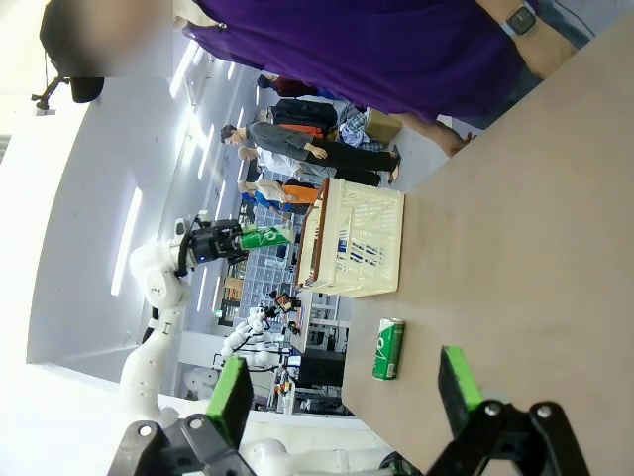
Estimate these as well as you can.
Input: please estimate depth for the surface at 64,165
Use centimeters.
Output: 208
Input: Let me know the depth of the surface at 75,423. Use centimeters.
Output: 148
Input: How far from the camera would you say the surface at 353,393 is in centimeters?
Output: 101
